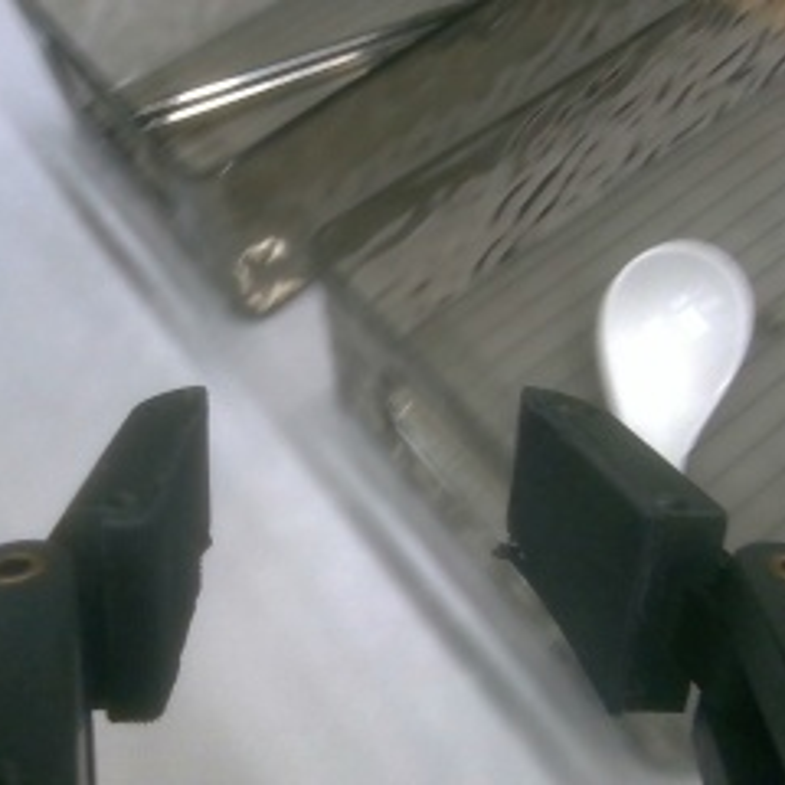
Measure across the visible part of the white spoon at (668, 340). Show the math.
True size ≈ 4.3 cm
Edges: (603, 304), (731, 376)
Size in pixels = √((731 − 603)² + (376 − 304)²) = 147 px
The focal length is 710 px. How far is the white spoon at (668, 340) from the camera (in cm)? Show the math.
Depth = focal length × true size ÷ size in pixels = 710 × 4.3 ÷ 147 = 20.8 cm
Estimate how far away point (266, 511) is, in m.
0.229
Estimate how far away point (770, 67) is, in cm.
27.5
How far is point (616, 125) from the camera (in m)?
0.238
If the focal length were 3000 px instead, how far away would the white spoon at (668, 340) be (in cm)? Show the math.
Depth = focal length × true size ÷ size in pixels = 3000 × 4.3 ÷ 147 = 87.8 cm
